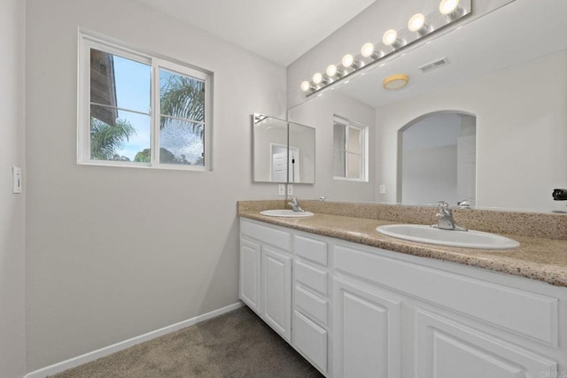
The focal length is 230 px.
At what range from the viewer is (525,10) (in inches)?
41.0

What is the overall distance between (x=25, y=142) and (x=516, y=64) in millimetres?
2447

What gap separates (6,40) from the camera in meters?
1.01

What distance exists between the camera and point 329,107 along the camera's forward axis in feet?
6.47

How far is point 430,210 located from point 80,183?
206 cm

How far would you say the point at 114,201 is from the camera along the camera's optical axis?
1.46 meters

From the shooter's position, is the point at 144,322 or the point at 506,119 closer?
the point at 506,119

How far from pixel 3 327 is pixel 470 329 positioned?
182 centimetres

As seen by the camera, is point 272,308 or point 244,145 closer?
point 272,308

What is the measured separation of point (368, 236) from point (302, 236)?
434mm

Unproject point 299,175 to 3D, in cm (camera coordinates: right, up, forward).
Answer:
(16, 13, 226)

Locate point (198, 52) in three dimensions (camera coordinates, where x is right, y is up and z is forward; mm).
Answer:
(-672, 1083, 1812)

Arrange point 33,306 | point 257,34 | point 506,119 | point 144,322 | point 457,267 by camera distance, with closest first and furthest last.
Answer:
point 457,267 < point 506,119 < point 33,306 < point 144,322 < point 257,34

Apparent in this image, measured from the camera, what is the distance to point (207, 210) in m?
1.83

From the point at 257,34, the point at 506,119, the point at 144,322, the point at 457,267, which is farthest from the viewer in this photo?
the point at 257,34

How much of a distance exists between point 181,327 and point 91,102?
168 cm

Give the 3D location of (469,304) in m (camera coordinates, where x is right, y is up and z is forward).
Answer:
(0.55, -0.34, 0.68)

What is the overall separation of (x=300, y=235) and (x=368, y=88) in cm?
116

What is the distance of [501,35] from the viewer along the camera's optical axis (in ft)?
3.57

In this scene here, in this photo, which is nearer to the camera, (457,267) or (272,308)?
(457,267)

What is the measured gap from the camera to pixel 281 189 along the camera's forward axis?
230 centimetres

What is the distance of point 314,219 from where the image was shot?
1.56 meters

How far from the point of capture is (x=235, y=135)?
2002mm
